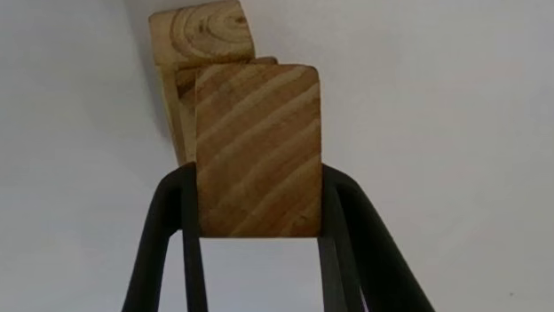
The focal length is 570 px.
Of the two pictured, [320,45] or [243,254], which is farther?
[243,254]

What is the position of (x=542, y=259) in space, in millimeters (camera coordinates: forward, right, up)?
(350, 156, -61)

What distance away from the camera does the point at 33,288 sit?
260 mm

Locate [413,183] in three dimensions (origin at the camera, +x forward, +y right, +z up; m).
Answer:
(0.273, 0.062, -0.013)

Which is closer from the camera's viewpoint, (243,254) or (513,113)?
(513,113)

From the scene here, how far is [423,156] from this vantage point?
0.261 m

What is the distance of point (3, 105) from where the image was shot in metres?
0.190

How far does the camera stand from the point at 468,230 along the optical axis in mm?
310

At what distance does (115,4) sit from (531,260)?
0.932 ft

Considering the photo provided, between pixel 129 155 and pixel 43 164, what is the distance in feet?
0.108

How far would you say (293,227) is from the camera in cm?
11.3

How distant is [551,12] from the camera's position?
224mm

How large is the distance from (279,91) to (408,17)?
0.368 ft

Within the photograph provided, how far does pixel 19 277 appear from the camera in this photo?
0.829 feet

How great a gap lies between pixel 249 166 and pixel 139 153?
118 mm

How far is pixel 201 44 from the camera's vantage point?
16.5 centimetres

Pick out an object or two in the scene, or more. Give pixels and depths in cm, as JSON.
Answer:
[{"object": "triangular block", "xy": [257, 148], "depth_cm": 11.2}, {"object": "stacked blocks", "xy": [200, 35], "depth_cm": 16.9}]

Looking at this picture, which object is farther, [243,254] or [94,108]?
[243,254]
